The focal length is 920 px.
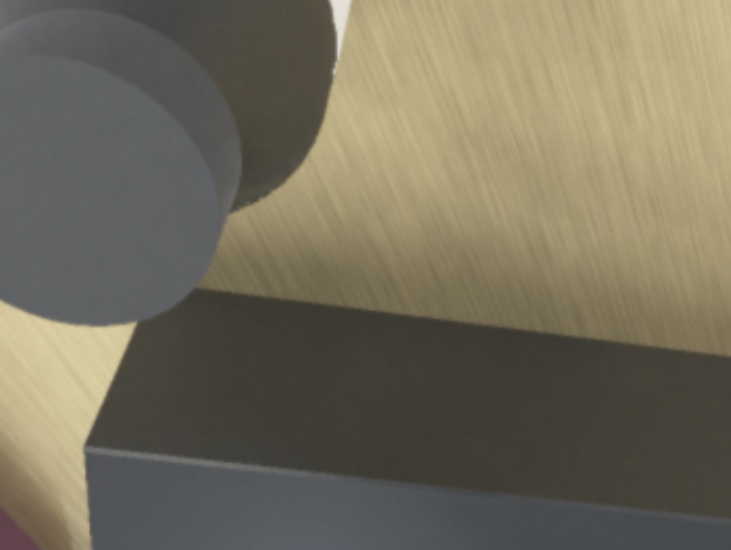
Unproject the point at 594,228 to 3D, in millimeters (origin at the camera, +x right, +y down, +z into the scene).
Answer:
(57, -12, 227)

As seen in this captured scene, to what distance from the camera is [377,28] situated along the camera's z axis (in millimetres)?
203

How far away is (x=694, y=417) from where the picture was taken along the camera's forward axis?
0.22 meters

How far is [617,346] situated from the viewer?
24.2cm

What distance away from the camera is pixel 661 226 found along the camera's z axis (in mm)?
225

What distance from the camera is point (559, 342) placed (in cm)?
24.1

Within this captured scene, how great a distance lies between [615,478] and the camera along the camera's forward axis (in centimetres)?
20.1

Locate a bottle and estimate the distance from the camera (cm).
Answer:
[142,65], 8.9 cm

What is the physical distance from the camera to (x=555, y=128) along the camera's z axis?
0.21 meters

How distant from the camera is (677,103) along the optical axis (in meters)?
0.21

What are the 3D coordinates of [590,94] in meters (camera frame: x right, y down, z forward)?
(0.051, -0.041, 0.208)
